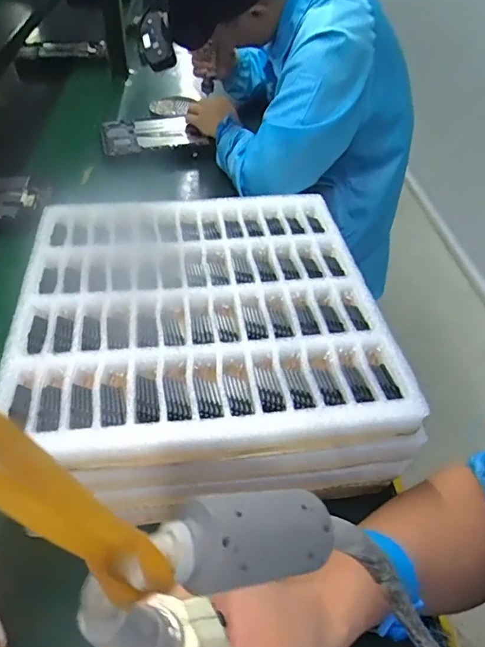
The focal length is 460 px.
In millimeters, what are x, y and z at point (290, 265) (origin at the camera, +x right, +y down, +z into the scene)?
(50, -61, 497)

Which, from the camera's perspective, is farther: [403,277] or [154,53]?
[403,277]

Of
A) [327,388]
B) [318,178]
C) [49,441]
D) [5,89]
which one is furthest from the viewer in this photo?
[5,89]

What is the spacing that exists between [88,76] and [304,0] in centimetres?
72.6

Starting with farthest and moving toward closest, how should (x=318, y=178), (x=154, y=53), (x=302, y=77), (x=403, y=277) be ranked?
(x=403, y=277), (x=318, y=178), (x=154, y=53), (x=302, y=77)

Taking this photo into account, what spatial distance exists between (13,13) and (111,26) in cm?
161.9

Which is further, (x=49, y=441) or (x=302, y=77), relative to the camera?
(x=302, y=77)

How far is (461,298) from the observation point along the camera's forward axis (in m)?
1.54

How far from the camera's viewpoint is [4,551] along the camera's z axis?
42.8cm

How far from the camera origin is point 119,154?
0.87 m

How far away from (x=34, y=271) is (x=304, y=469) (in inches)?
12.94

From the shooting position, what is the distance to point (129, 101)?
4.062 ft

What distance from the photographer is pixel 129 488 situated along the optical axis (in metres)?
0.38

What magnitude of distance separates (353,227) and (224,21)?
0.43m

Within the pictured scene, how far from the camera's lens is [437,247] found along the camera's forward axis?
58.42 inches

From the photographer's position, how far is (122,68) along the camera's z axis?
46.39 inches

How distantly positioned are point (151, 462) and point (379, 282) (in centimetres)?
77.8

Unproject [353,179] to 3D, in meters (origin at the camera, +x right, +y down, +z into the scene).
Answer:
(0.216, -0.279, 0.914)

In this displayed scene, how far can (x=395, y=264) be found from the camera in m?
1.51

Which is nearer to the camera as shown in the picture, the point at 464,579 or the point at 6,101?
the point at 464,579

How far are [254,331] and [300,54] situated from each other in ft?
1.71

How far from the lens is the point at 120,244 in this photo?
0.51 meters

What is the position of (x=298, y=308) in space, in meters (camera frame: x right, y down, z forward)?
(0.055, -0.015, 0.458)
